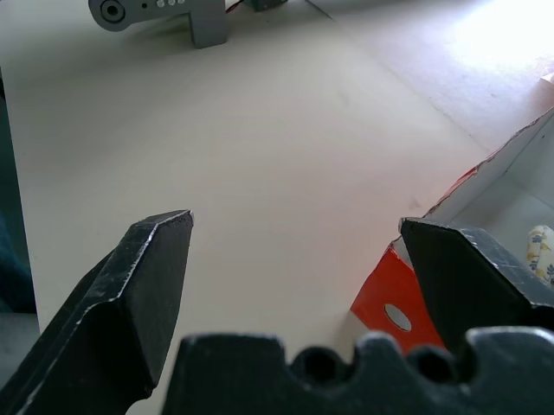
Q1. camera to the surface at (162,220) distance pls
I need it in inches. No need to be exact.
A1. Looks like 3 in.

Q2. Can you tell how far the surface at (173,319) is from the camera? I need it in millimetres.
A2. Close to 81 mm.

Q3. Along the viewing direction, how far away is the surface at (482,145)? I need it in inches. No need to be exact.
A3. Around 12 in.

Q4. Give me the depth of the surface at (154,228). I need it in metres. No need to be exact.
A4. 0.08 m.

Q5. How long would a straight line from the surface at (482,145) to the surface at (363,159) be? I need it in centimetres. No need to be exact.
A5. That's roughly 12 cm.

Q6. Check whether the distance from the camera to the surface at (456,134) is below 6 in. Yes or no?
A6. no

